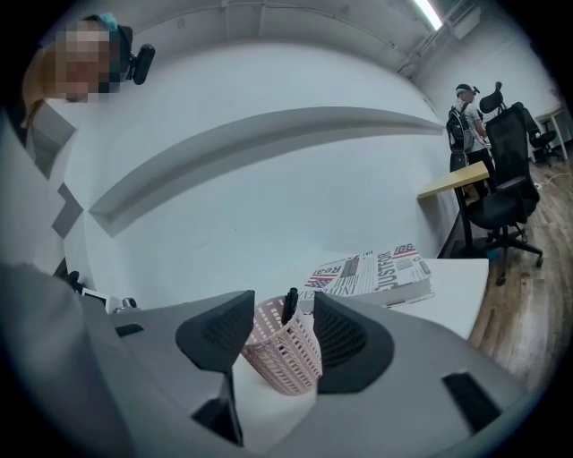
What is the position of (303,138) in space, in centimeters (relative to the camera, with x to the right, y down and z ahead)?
(10.8, -56.3, 76.9)

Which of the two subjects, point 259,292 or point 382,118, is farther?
point 382,118

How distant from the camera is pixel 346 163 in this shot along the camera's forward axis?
0.798 meters

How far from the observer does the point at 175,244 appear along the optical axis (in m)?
0.549

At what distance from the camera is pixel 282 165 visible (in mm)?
707

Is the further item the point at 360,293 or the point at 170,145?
the point at 170,145

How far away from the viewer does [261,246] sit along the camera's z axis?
0.620 meters

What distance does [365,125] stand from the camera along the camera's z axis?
36.42 inches

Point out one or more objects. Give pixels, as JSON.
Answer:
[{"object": "pen holder", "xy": [286, 353]}]

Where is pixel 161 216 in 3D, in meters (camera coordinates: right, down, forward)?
(-0.652, -0.054, 0.554)

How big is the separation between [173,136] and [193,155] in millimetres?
146

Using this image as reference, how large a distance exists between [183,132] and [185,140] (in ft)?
0.175

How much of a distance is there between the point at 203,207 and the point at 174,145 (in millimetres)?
329

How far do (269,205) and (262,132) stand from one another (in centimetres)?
44.1

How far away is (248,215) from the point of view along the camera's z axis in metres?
0.632

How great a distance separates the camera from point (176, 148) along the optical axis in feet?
1.564

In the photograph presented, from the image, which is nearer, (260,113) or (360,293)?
(360,293)

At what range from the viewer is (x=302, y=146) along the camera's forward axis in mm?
755
